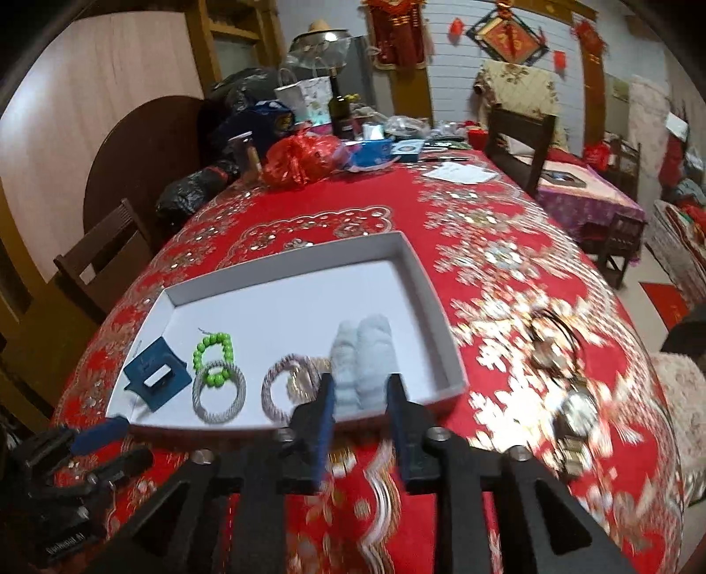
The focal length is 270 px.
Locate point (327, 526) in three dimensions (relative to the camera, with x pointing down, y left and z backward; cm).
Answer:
(13.7, 1.8, -13.6)

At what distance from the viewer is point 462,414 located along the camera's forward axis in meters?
0.177

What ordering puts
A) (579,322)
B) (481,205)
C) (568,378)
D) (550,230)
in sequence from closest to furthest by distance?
(568,378) → (579,322) → (550,230) → (481,205)

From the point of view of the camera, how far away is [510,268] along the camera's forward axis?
0.915 feet

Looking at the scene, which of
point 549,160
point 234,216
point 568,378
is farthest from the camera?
point 549,160

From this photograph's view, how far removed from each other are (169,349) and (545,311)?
37.4 cm

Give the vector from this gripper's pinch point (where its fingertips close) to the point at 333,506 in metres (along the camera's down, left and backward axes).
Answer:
(0.090, 0.015, -0.017)

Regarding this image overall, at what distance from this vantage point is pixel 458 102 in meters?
1.875

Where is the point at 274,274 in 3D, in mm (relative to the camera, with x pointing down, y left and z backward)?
(-49, 101, -329)

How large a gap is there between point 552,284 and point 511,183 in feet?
1.172

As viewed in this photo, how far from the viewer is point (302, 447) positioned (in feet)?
0.244

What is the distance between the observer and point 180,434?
0.182m

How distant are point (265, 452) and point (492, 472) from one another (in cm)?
6.6

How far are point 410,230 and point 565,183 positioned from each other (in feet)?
5.647

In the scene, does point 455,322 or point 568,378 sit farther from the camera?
point 455,322

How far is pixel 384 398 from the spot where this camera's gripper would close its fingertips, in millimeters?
40

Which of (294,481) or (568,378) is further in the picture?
(568,378)

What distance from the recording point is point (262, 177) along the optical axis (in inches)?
28.56

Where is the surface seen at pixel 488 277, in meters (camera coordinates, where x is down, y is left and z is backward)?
(-0.040, -0.147, -0.273)

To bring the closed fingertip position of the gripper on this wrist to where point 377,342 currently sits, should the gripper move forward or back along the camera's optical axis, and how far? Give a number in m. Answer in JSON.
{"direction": "forward", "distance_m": 0.063}

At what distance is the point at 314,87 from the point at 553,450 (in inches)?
46.12

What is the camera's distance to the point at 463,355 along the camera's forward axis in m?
0.213

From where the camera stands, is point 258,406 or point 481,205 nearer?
point 258,406

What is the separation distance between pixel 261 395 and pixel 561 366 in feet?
0.836

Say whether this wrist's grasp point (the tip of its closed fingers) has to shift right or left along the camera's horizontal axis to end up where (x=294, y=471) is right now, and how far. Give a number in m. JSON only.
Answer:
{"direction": "left", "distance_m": 0.018}

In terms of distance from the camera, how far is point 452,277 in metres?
0.284

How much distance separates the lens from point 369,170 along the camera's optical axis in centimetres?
59.6
